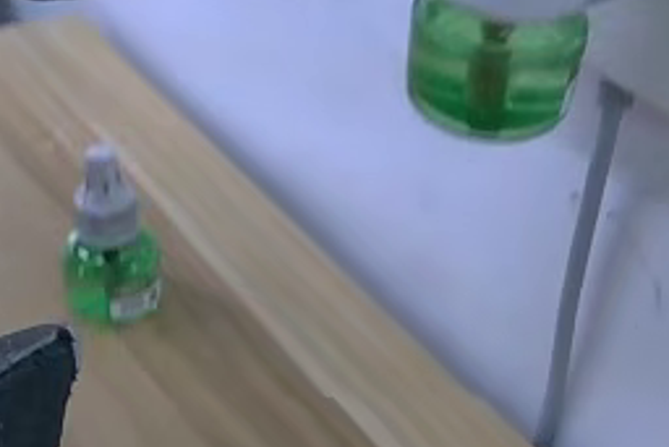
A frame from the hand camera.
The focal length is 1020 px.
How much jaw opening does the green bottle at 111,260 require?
3.4 cm
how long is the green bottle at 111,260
7.9 cm
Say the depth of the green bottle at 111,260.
43.9 cm
